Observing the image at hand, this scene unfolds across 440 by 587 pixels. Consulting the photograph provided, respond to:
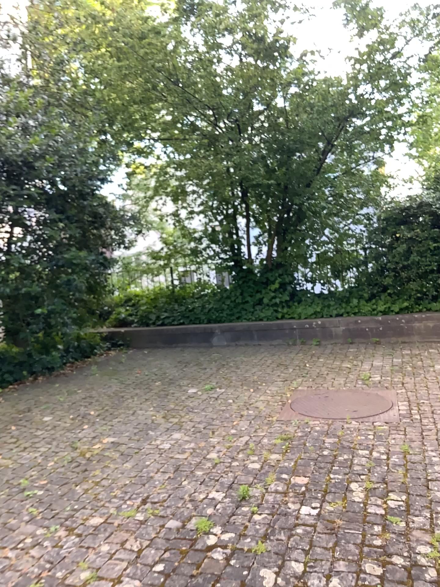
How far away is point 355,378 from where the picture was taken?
4875 mm

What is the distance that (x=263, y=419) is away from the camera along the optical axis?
3.88 meters

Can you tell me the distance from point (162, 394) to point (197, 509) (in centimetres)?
237

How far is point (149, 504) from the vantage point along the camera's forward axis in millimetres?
2609

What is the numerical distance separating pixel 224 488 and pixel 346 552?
83 cm

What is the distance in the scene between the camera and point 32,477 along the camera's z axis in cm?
304

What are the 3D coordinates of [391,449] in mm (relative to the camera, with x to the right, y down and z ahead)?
(1081, 1015, 3080)

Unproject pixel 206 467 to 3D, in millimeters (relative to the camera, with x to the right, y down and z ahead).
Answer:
(-79, 1113, 3035)

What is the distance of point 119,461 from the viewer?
3230 mm

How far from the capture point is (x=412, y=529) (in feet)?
7.31

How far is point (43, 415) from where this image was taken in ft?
14.2

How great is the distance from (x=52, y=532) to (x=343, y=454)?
173cm

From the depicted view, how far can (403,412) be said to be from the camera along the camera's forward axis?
12.2ft

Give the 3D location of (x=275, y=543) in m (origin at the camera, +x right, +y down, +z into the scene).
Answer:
(0.25, 1.13, 2.17)

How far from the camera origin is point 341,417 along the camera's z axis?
3.76 m
